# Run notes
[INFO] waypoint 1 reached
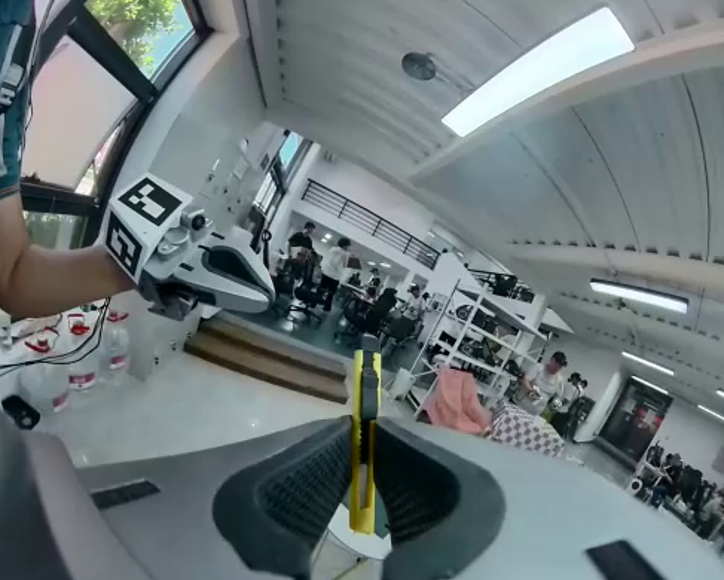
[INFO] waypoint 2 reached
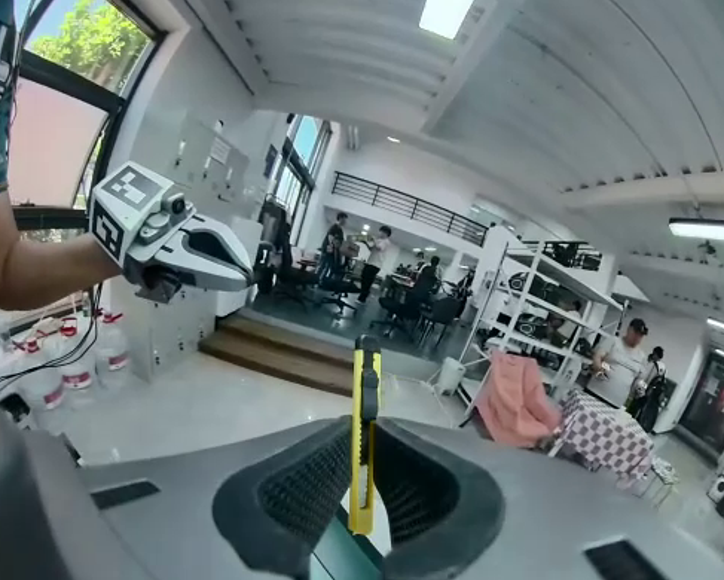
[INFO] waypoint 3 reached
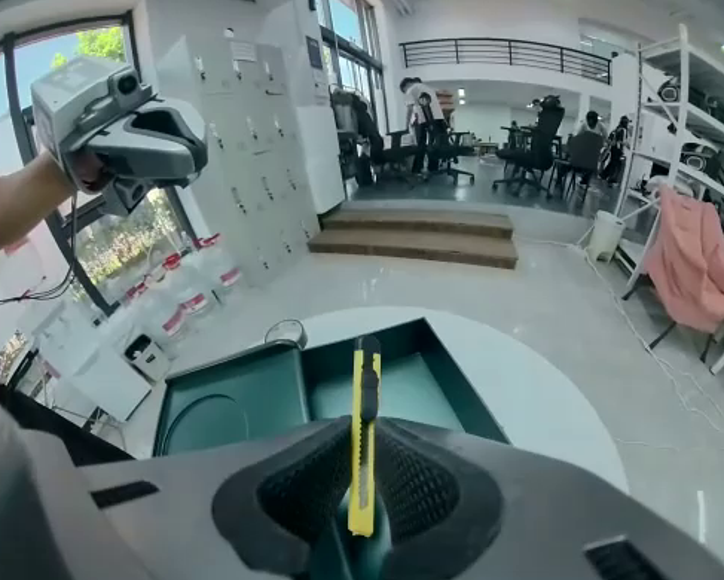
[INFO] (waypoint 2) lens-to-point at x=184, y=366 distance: 8 ft.
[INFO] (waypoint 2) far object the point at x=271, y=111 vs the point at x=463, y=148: The point at x=271, y=111.
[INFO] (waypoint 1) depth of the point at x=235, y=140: 7 ft.
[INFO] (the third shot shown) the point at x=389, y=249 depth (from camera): 9 ft.
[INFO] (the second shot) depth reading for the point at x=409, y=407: 10 ft.
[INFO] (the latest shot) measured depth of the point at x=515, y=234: 10 ft.
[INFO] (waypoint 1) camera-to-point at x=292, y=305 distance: 19 ft.
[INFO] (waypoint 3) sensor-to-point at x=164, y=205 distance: 7 ft.
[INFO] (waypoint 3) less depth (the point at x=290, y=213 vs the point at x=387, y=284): The point at x=387, y=284.
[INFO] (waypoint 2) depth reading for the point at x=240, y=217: 10 ft.
